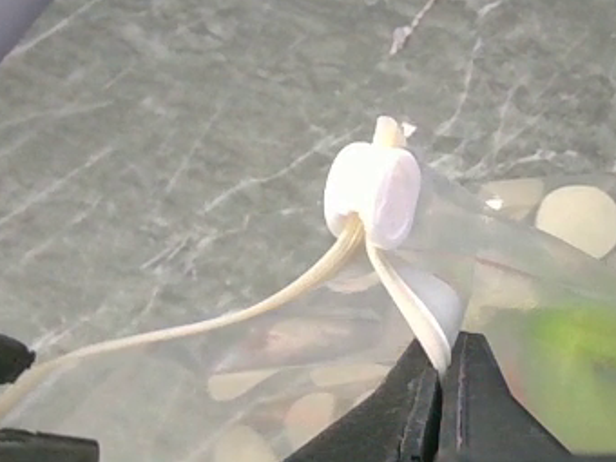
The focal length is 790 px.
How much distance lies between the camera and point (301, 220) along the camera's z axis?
1.880 ft

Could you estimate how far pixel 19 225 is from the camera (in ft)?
2.090

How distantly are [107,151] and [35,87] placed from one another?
0.296 ft

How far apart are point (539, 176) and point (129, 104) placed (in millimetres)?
320

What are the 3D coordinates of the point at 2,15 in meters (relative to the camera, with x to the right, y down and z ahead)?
(-0.237, -0.172, 0.699)

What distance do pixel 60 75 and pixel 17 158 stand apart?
7.4cm

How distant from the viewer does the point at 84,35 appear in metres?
0.683

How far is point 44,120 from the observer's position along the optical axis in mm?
664

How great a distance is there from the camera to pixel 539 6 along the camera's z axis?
57.9cm

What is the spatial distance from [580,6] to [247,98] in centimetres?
26.2

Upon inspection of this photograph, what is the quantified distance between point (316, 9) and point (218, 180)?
156 millimetres

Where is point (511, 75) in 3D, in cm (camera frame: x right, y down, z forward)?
(15.0, -11.5, 56.6)

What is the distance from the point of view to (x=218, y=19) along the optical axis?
654 mm

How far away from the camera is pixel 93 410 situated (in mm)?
569

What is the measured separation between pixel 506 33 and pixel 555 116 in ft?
0.263

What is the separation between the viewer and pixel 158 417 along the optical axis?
0.550 m

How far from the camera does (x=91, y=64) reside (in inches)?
26.43

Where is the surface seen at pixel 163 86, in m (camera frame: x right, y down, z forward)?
(-0.106, -0.111, 0.645)
